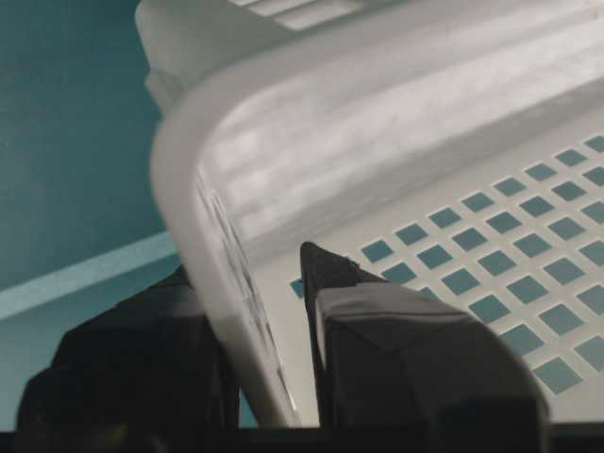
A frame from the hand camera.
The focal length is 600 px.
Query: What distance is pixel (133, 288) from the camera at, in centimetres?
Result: I'd estimate 28.3 cm.
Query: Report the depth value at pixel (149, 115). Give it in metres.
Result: 0.252 m from the camera.
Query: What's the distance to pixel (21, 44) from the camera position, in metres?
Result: 0.224 m or so.
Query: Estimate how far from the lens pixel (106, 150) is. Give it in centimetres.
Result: Roughly 25.2 cm.
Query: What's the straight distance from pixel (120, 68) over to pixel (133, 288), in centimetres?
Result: It comes to 10.2 cm.
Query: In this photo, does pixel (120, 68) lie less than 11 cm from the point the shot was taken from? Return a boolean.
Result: False
